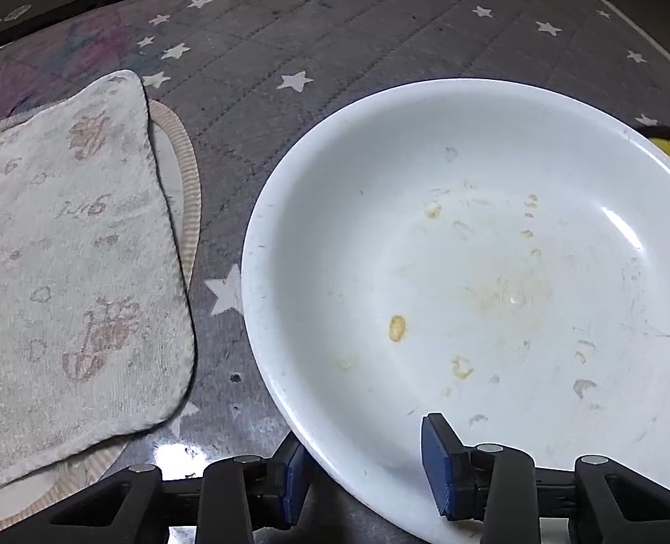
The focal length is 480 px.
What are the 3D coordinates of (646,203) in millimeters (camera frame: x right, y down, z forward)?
(151, -38, 199)

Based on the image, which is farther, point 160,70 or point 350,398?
point 160,70

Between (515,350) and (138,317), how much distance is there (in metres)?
0.166

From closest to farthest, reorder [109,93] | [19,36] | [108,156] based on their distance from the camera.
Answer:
[108,156] < [109,93] < [19,36]

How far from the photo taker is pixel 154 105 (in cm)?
29.6

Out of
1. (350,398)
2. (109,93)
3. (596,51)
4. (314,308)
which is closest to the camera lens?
(350,398)

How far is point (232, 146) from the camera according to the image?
268 mm

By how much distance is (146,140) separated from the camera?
272 mm

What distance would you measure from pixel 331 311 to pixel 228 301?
2.04 inches

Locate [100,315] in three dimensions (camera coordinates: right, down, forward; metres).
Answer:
(-0.113, 0.018, 0.211)

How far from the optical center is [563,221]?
218 millimetres

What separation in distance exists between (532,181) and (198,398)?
189 millimetres

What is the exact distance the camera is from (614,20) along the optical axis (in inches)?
15.15

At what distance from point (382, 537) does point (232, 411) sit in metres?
0.076

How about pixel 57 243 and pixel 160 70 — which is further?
pixel 160 70

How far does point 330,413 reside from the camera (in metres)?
0.146

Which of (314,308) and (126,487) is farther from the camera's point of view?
(314,308)

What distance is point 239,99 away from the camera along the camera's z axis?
293 mm

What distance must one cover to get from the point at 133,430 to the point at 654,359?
0.735 ft

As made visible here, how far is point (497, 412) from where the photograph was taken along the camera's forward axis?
16.9 centimetres

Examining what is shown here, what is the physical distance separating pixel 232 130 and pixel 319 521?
0.715 feet

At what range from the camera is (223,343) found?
7.85 inches

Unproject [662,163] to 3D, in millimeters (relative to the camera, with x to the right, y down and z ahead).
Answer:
(156, -57, 189)
